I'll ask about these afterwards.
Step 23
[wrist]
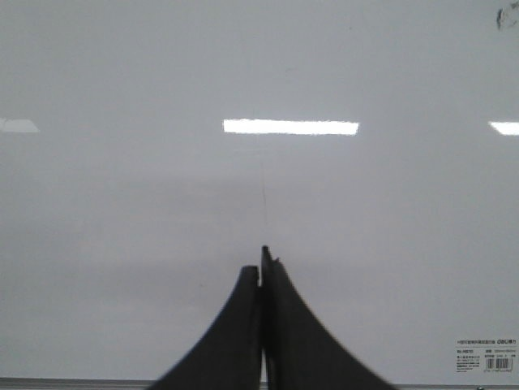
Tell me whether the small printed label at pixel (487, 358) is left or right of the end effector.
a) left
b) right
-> b
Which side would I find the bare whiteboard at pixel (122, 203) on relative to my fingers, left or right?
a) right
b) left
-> b
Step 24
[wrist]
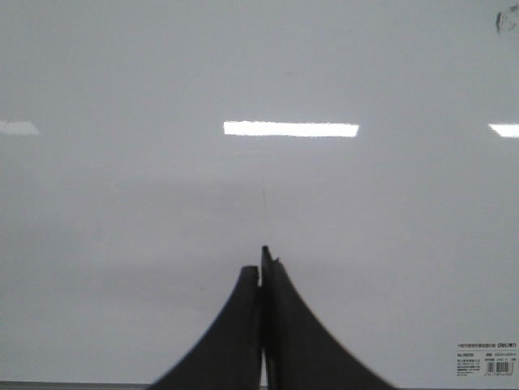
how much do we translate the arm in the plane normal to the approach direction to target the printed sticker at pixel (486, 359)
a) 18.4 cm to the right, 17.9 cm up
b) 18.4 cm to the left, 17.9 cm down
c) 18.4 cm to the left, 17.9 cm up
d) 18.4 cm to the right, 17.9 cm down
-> d
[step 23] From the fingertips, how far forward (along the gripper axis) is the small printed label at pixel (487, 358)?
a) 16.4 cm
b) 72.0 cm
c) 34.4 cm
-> a
